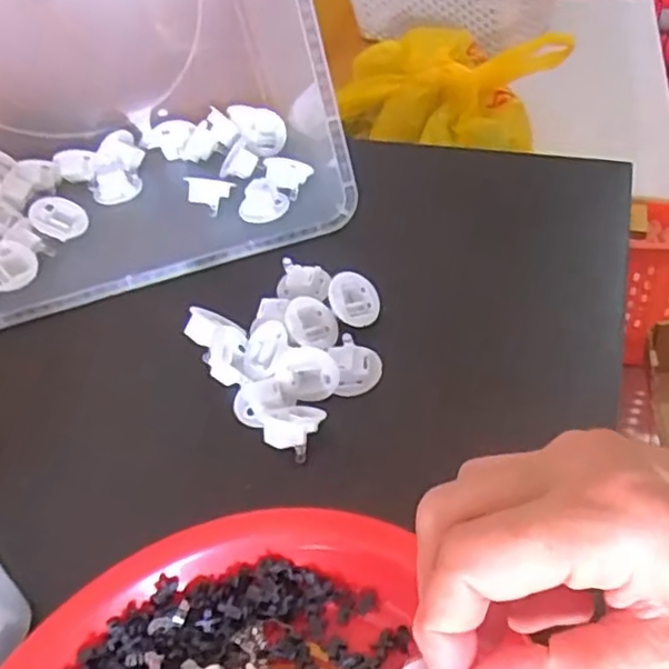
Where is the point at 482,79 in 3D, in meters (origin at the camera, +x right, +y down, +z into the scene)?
(0.190, -0.320, 0.845)

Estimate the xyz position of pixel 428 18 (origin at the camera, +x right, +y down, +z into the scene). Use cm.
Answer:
(14.4, -46.7, 101.0)

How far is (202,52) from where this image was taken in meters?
0.526

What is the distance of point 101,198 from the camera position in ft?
1.700

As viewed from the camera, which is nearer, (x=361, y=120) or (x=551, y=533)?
(x=551, y=533)

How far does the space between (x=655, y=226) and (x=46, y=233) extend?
130.3 cm

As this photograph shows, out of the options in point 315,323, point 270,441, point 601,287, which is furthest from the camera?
point 601,287

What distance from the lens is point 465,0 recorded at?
0.942 m

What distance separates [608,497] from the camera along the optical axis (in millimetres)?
161

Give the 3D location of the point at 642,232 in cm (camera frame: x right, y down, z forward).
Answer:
(36.6, -12.1, 76.5)

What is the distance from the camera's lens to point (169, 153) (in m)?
0.535

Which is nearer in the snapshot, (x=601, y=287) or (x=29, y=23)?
(x=601, y=287)

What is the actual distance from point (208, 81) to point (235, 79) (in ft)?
0.065

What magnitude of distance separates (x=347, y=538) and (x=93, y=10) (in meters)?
0.411

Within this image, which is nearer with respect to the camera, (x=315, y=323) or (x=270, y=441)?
(x=270, y=441)

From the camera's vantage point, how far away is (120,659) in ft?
0.978

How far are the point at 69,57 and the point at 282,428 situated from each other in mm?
340

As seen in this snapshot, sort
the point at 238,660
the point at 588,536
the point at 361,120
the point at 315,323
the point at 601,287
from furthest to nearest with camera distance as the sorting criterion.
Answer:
the point at 361,120 > the point at 601,287 > the point at 315,323 > the point at 238,660 > the point at 588,536

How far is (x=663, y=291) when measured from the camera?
1.060 meters

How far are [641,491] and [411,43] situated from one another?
2.649ft

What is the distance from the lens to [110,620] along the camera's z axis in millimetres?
306

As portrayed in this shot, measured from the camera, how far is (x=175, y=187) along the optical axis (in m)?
0.526

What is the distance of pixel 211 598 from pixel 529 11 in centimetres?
93.5
